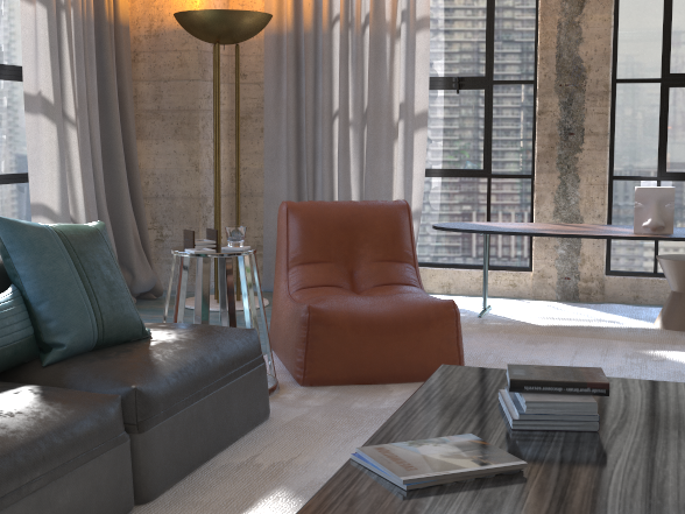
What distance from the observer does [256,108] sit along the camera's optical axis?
7.39 m

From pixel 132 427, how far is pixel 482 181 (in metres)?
4.46

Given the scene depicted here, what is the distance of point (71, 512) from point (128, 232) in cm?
395

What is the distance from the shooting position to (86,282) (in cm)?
331

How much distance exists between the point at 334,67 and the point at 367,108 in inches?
15.9

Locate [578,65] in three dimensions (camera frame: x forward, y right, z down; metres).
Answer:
(6.69, 1.52, -1.23)

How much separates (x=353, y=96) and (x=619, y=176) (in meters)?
1.82

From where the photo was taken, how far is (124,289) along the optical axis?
347cm

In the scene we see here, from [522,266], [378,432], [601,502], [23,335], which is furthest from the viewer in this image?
[522,266]

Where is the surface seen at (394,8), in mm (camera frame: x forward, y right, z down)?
(6786, 340, -1633)

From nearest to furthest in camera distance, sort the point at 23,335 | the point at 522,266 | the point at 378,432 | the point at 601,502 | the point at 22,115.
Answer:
1. the point at 601,502
2. the point at 378,432
3. the point at 23,335
4. the point at 22,115
5. the point at 522,266

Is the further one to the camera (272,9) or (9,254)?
(272,9)

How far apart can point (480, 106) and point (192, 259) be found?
2222mm

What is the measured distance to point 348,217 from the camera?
16.6ft

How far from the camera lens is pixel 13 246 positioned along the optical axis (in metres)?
3.23

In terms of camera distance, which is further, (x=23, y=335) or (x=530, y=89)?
(x=530, y=89)

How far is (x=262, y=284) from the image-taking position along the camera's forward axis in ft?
23.6

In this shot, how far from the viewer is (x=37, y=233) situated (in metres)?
3.28

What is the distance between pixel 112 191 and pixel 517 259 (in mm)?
2730

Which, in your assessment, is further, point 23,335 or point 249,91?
point 249,91

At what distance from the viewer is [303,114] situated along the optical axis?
23.6 ft

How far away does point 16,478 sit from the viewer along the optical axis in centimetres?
242

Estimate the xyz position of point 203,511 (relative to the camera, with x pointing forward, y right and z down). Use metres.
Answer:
(2.97, -0.40, 0.73)
